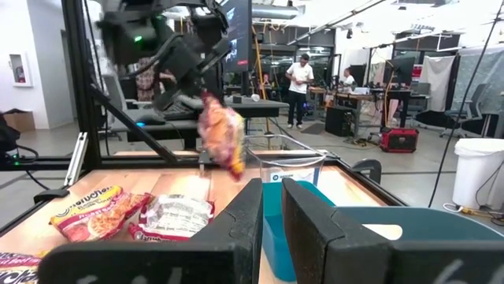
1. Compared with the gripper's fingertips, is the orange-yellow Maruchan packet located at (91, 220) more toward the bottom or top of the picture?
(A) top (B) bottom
B
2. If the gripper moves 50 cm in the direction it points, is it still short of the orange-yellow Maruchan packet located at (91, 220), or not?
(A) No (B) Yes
A
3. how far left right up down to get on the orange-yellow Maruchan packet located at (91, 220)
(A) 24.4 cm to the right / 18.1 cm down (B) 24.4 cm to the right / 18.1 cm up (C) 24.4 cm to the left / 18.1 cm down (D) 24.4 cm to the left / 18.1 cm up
C
